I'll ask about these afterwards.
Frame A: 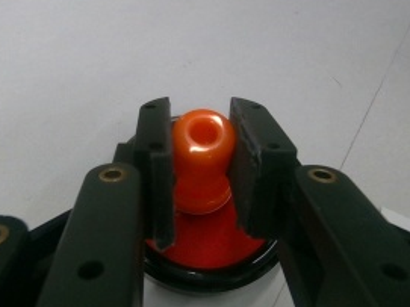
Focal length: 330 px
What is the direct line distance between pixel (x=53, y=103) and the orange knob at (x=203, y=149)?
8.4 centimeters.
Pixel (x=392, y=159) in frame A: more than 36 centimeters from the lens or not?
No.
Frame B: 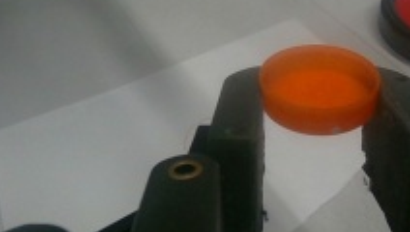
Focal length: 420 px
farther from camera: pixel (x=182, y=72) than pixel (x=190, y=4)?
No.
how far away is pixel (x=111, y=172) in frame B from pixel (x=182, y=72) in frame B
5.8 centimeters.
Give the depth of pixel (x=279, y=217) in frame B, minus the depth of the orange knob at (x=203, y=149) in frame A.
4.9 centimeters.
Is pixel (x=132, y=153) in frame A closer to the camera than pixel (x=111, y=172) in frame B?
Yes.
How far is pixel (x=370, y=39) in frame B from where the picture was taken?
19.8 centimeters.
